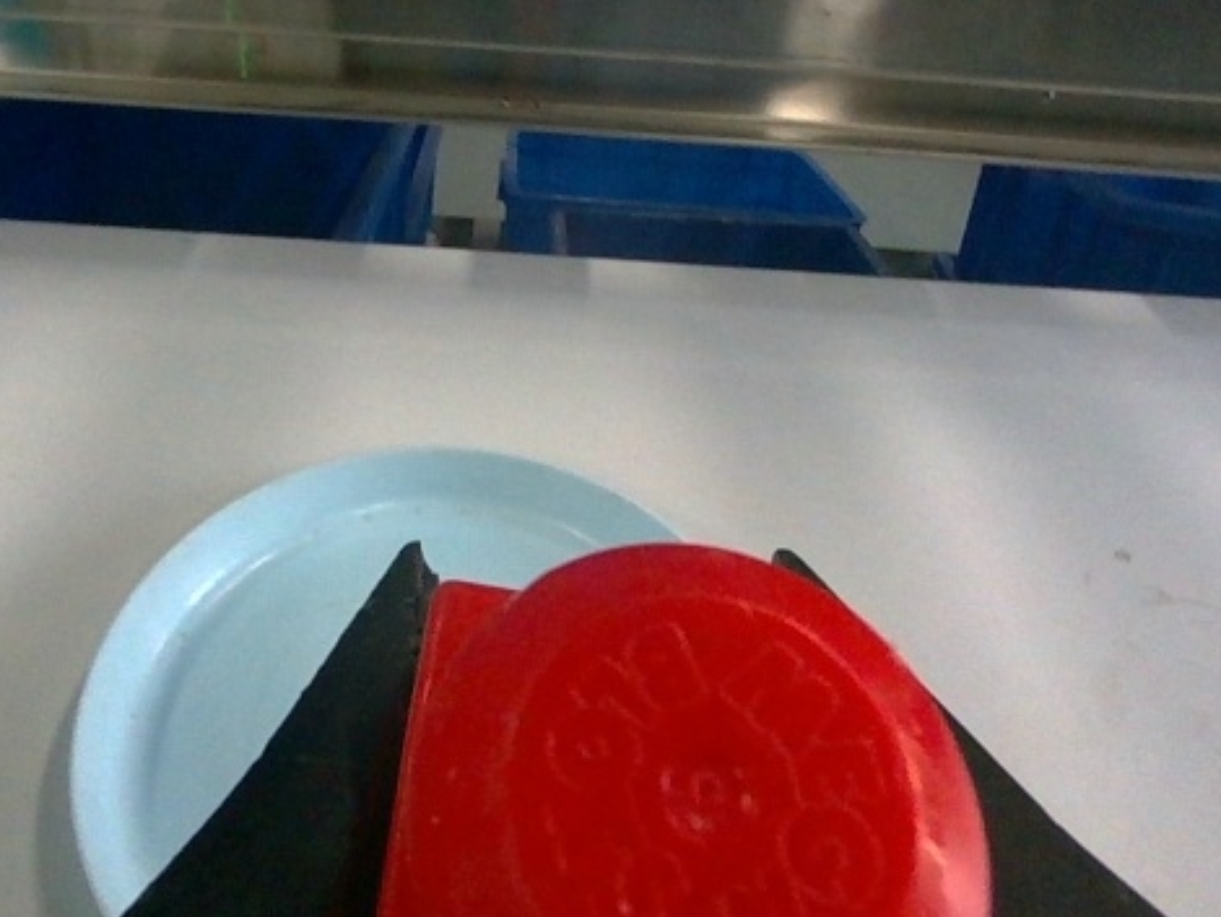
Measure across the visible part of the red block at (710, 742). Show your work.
Physical size ≈ 3.5 cm
Endpoints: (406, 742), (957, 742)
Size in pixels = 957 − 406 = 551 px
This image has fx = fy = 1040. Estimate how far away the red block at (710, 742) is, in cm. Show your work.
Distance = focal length × physical size ÷ size in pixels = 1040 × 3.5 ÷ 551 = 6.6 cm
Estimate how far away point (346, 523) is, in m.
0.34
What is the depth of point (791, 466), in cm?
39.2
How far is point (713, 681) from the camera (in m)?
0.06
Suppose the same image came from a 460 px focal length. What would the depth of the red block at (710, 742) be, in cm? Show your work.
Distance = focal length × physical size ÷ size in pixels = 460 × 3.5 ÷ 551 = 2.9 cm
